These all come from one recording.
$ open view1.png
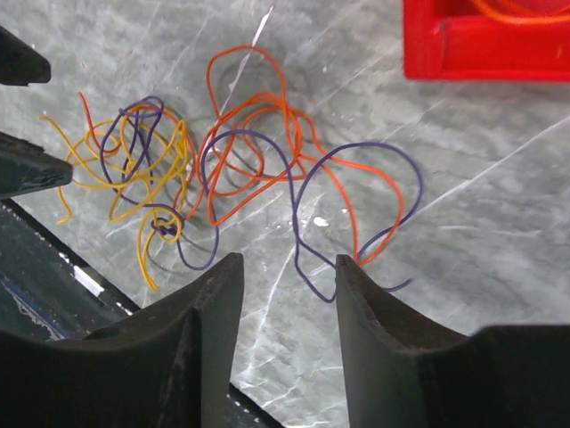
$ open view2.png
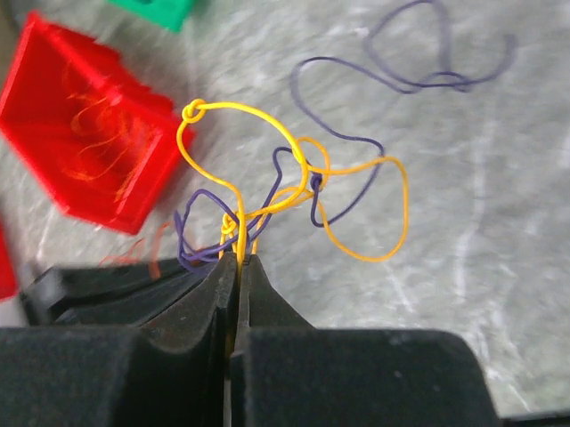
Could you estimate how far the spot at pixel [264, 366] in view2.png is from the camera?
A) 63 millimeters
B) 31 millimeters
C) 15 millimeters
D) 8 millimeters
B)
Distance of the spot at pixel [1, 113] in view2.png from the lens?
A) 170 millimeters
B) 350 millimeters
B)
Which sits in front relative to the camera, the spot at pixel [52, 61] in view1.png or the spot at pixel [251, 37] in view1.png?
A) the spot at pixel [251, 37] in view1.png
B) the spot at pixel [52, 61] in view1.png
A)
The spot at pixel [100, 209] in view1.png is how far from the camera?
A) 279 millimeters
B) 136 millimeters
A)
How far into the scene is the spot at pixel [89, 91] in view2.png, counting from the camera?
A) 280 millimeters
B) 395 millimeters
B)
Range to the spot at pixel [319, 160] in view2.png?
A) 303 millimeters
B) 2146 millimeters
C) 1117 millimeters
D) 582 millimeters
A)
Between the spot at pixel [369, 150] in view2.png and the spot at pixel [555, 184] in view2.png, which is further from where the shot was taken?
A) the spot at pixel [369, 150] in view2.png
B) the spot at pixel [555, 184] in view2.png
A)
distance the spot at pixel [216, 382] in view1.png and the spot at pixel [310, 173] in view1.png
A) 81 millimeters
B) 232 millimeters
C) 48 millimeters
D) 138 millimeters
D)
